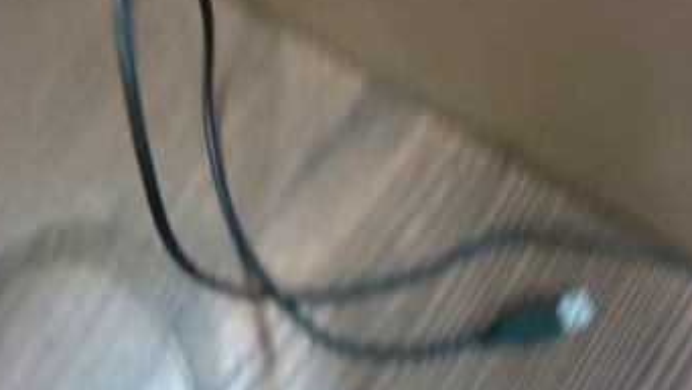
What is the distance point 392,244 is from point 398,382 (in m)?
0.059

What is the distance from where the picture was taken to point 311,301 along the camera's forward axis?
0.941ft

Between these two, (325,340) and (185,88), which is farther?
(185,88)

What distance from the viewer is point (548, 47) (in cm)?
22.0

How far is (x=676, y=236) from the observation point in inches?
11.22

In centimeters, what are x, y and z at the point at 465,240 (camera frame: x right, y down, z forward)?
(5.2, 2.0, 29.4)

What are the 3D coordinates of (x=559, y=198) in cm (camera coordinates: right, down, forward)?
(9.3, 0.2, 30.0)

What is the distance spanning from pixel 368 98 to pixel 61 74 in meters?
0.147

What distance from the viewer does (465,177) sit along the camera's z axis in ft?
0.987

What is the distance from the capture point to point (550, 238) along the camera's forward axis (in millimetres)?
295

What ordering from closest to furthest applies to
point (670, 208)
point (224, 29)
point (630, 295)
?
point (670, 208) → point (630, 295) → point (224, 29)

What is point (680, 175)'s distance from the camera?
0.246 m

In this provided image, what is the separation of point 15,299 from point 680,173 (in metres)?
0.277

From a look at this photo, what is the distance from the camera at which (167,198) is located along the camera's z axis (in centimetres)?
29.6

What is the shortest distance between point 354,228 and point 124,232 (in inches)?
4.09

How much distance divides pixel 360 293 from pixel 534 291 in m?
0.075

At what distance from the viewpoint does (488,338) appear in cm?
28.4

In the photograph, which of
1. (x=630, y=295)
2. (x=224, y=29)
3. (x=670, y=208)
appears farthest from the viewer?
(x=224, y=29)

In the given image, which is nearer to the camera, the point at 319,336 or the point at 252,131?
the point at 319,336

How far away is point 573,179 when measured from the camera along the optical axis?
292mm

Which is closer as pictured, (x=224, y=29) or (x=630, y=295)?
(x=630, y=295)

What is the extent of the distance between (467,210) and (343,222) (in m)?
0.055

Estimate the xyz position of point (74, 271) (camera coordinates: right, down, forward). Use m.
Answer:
(-0.123, 0.034, 0.287)
